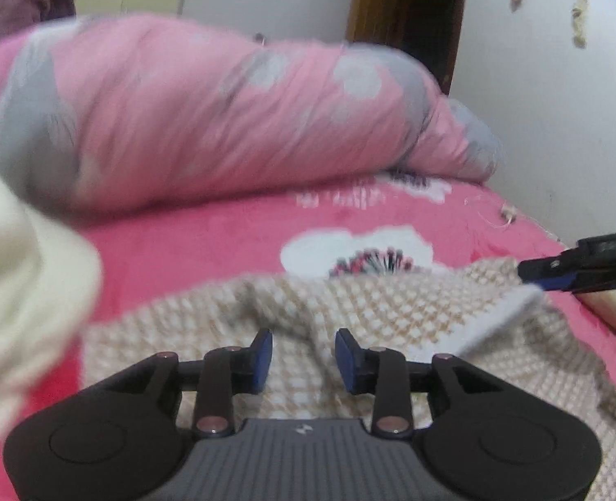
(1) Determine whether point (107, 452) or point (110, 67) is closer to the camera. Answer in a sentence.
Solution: Between point (107, 452) and point (110, 67), the one more in the foreground is point (107, 452).
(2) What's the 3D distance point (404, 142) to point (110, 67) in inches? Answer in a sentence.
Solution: In the real scene, point (404, 142) and point (110, 67) are separated by 20.7 inches, point to point.
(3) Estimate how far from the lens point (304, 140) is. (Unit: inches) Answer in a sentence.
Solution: Point (304, 140) has a depth from the camera of 16.1 inches.
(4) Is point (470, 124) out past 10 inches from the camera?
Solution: Yes
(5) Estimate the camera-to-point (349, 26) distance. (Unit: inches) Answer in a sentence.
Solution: Measured from the camera, point (349, 26) is 63.7 inches away.
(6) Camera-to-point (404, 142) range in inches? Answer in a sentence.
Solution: The depth of point (404, 142) is 22.2 inches.
